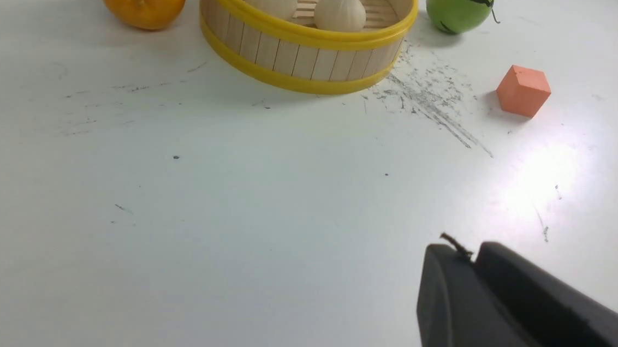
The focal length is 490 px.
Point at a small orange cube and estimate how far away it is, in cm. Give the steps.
Position in the image: (523, 89)
Edge pixels: (518, 113), (529, 68)
Span in pixels = √((529 - 518)² + (113 - 68)²) = 46 px
Real span ≈ 4.7 cm
Distance from the camera = focal length × real span / span in pixels = 490 × 4.7 / 46 = 50.1 cm
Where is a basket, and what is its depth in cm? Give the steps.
Position in the image: (309, 59)
Edge pixels: (200, 24), (412, 24)
Span in pixels = 412 - 200 = 212 px
Real span ≈ 20.9 cm
Distance from the camera = focal length × real span / span in pixels = 490 × 20.9 / 212 = 48.3 cm
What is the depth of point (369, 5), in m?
0.559
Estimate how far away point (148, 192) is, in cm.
36.3
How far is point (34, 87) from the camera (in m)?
0.413
